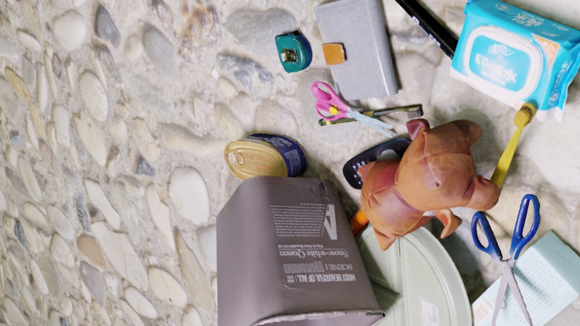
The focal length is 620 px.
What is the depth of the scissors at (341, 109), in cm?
82.6
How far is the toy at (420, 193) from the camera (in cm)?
75.4
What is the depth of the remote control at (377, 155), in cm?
84.3
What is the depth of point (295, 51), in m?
0.869
